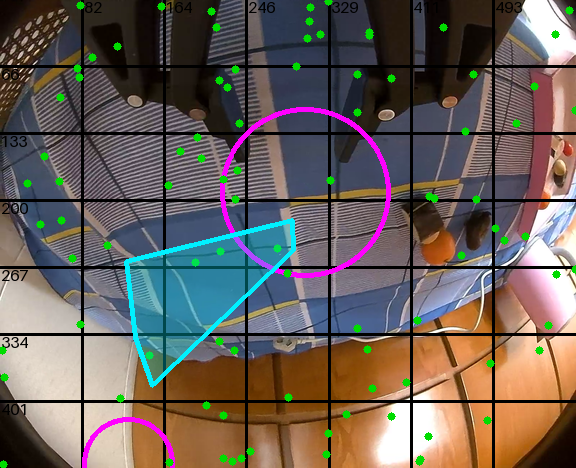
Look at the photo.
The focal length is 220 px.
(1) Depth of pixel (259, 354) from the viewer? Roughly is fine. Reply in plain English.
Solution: 41 cm or so.
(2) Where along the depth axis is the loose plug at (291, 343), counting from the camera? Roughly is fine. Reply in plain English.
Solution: 32 cm from the camera.
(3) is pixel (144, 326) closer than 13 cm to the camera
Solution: no
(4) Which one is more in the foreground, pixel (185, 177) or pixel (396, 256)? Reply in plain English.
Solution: Pixel (185, 177).
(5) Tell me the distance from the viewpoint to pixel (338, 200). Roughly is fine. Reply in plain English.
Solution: About 17 cm.
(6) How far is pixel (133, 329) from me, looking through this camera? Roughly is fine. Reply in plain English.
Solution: Approximately 32 cm.
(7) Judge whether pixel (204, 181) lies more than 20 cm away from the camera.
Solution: no
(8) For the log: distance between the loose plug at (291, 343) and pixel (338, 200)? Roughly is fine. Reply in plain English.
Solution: 27 cm
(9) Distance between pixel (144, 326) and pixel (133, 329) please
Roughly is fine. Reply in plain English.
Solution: Roughly 5 cm in a straight line.
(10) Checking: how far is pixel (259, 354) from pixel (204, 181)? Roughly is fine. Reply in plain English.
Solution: approx 41 cm
